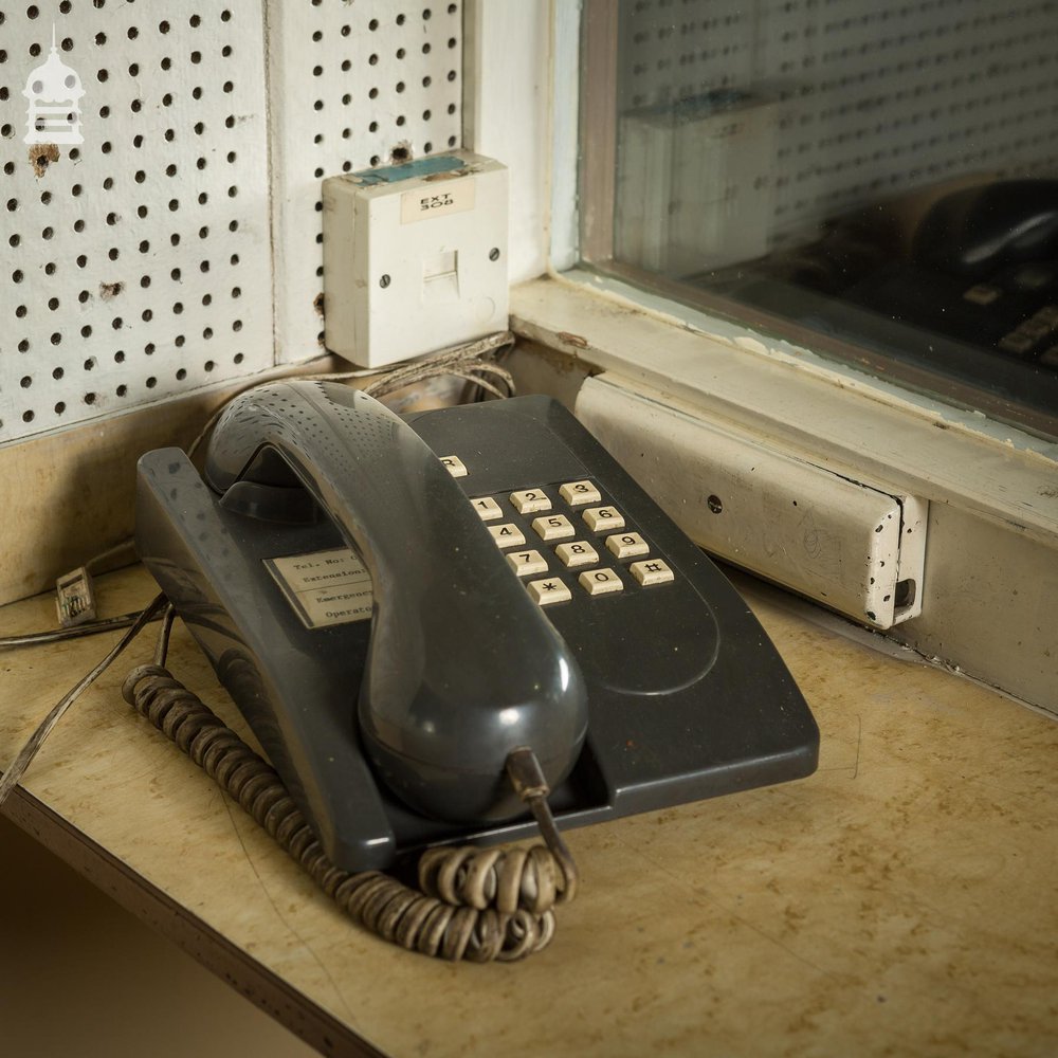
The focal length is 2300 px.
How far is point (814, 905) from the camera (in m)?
0.678
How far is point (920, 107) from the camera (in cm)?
80.6
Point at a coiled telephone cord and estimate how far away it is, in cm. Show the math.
Position in the image: (379, 900)
Edges: (122, 691), (553, 932)
Span in pixels = √((553 - 122)² + (932 - 691)²) = 494 px
Actual span ≈ 14.0 cm
Distance = focal length × actual span / span in pixels = 2300 × 14.0 / 494 = 65.2 cm
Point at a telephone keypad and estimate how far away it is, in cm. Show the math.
Position in the image: (565, 545)
Edges: (442, 460), (669, 583)
Span in pixels = √((669 - 442)² + (583 - 460)²) = 258 px
Actual span ≈ 8.5 cm
Distance = focal length × actual span / span in pixels = 2300 × 8.5 / 258 = 75.8 cm
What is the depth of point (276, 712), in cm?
68.9
